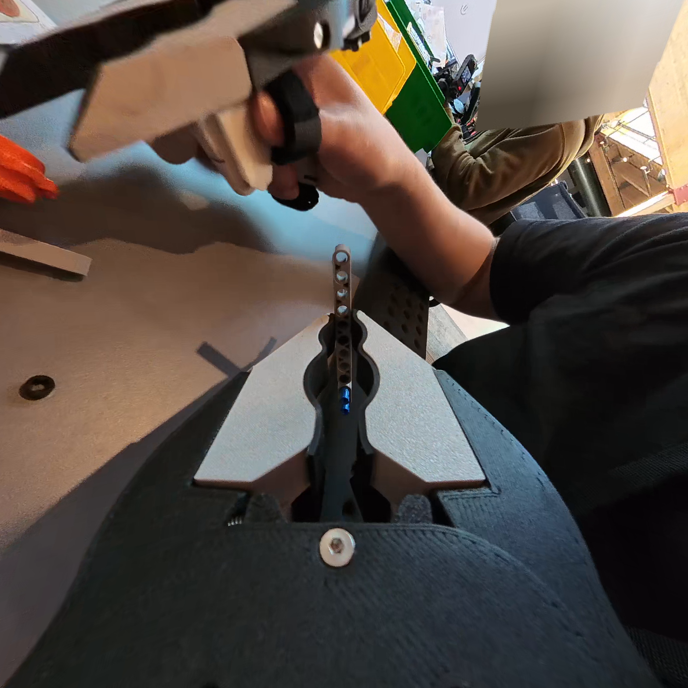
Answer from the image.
distance from camera to point [156, 496]?
a: 3.3 cm
b: 6.2 cm

b

how much further back is point [318, 171] compared to point [397, 448]
a: 3.0 cm
b: 6.2 cm
c: 26.3 cm
d: 12.8 cm

d

Find the depth of point [272, 237].
a: 10.4 cm
b: 4.7 cm
c: 22.7 cm

c

Estimate the distance that separates point [272, 237] and point [156, 496].
a: 6.7 cm
b: 11.6 cm
c: 20.1 cm
d: 3.8 cm

c

Let me know the depth of point [183, 15].
a: 13.0 cm
b: 46.4 cm
c: 87.8 cm
d: 24.5 cm

a

Straight-line distance, point [130, 620] to point [397, 448]?
a: 2.5 cm
b: 5.4 cm
c: 7.9 cm
d: 3.7 cm

b

